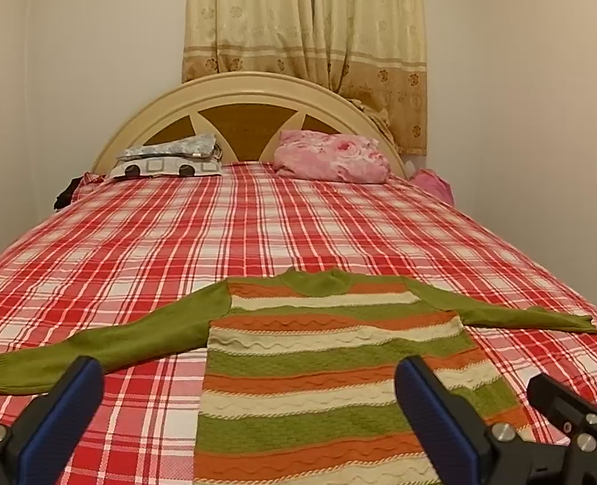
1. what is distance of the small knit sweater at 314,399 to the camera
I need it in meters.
It's roughly 0.356 m from the lens.
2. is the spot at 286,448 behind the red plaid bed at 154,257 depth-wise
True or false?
false
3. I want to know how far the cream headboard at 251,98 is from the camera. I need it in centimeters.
I'd say 166.1 cm.
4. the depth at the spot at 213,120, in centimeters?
Somewhere near 167.0 cm.
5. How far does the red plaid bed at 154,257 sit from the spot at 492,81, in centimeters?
I get 207.1 cm.
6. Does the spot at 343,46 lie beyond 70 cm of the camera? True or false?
true
